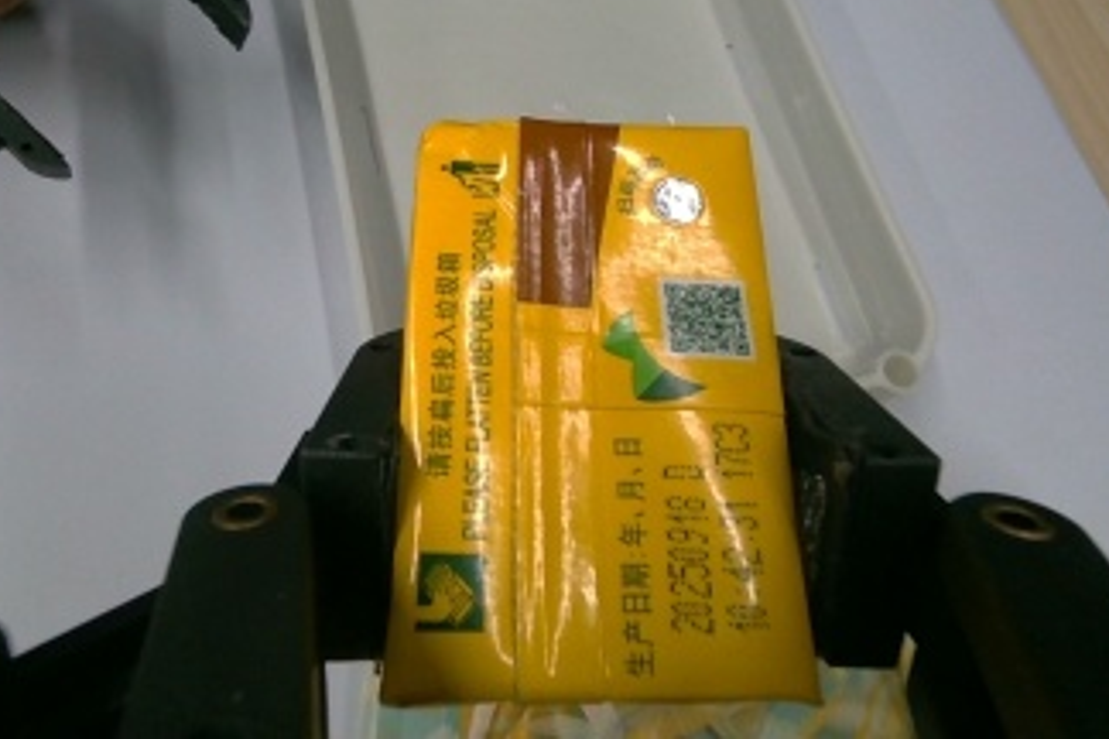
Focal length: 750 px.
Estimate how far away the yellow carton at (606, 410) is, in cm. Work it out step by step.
Real size: about 4.2 cm
Endpoints: (402, 413), (782, 408)
Apparent size = sqrt((782 - 402)^2 + (413 - 408)^2) = 380 px
Distance = focal length * real size / apparent size = 750 * 4.2 / 380 = 8.3 cm
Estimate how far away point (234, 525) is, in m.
0.067
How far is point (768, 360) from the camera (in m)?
0.084
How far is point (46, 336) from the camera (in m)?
0.296
